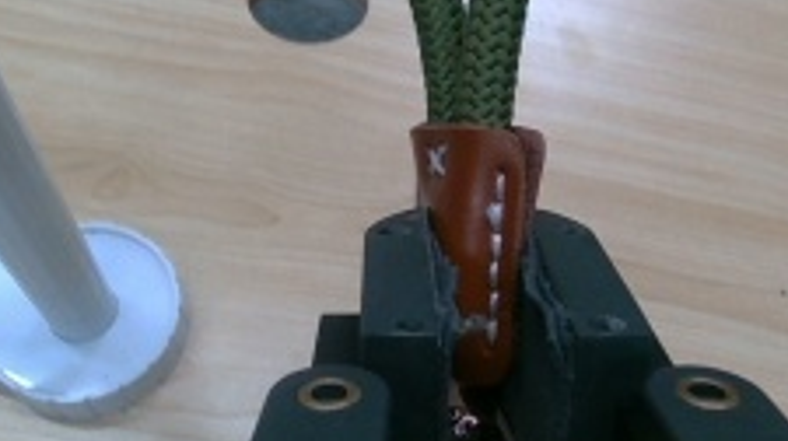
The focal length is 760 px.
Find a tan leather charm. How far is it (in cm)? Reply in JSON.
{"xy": [478, 162], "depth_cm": 9.0}
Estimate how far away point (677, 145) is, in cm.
29.9
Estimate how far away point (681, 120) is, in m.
0.305
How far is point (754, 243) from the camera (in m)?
0.281
